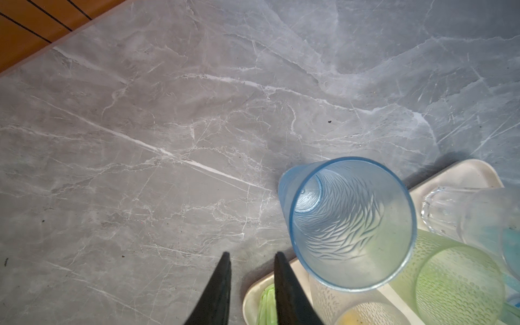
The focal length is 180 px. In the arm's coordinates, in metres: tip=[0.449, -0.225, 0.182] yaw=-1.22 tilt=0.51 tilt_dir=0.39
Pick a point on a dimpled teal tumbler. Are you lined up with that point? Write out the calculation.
Dimpled teal tumbler: at (338, 229)
Spot straight below the gripper: (254, 203)
Error right in the picture ≈ 0.088 m
Error up in the picture ≈ -0.014 m
Picture right, in the arm's axes = (cos(yaw), sin(yaw)) = (cos(-1.22), sin(-1.22)) = (0.344, -0.939)
Picture up, in the arm's axes = (-sin(yaw), cos(yaw)) = (0.939, 0.344)
Move = error right * picture right + error up * picture up = 0.088 * (0.344, -0.939) + (-0.014) * (0.939, 0.344) = (0.017, -0.087) m
Goal = tip + move = (0.449, -0.225) + (0.017, -0.087) = (0.466, -0.312) m
Length of the move = sqrt(0.017^2 + (-0.087)^2) = 0.089 m
Lined up (within 0.02 m)? 0.089 >= 0.02, so no
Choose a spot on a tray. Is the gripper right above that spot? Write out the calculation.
Tray: at (468, 176)
Spot straight below the gripper: (254, 203)
Error right in the picture ≈ 0.293 m
Error up in the picture ≈ 0.033 m
Picture right, in the arm's axes = (cos(yaw), sin(yaw)) = (cos(-1.22), sin(-1.22)) = (0.344, -0.939)
Picture up, in the arm's axes = (-sin(yaw), cos(yaw)) = (0.939, 0.344)
Move = error right * picture right + error up * picture up = 0.293 * (0.344, -0.939) + 0.033 * (0.939, 0.344) = (0.132, -0.264) m
Goal = tip + move = (0.449, -0.225) + (0.132, -0.264) = (0.581, -0.489) m
Length of the move = sqrt(0.132^2 + (-0.264)^2) = 0.295 m
Lined up (within 0.02 m)? 0.295 >= 0.02, so no
